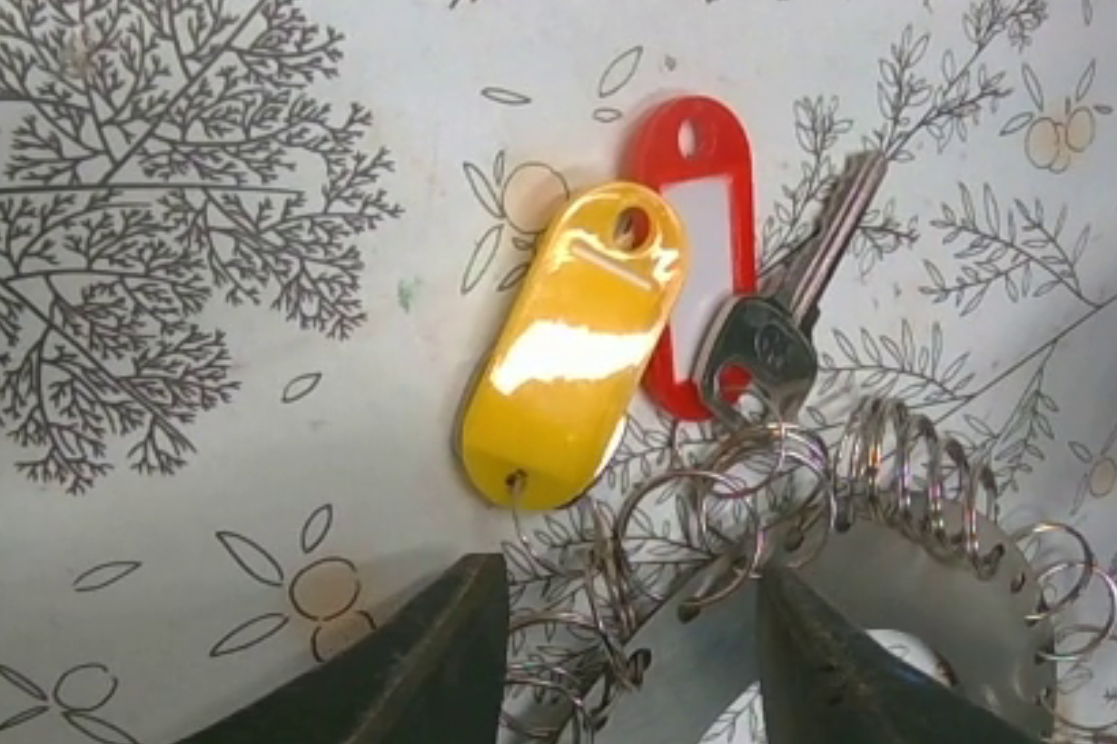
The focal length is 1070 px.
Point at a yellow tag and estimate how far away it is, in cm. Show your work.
Pixel: (554, 391)
Edge pixels: (501, 506), (645, 188)
Apparent span = sqrt((645 - 501)^2 + (506 - 188)^2) = 349 px
Actual span: about 4.9 cm
Distance = focal length * actual span / apparent span = 1070 * 4.9 / 349 = 15.0 cm
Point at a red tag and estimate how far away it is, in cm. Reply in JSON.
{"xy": [693, 145], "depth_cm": 15.7}
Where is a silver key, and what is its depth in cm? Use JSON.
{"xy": [758, 336], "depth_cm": 16.9}
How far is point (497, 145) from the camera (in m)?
0.144
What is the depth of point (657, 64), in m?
0.153
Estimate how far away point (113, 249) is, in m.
0.123
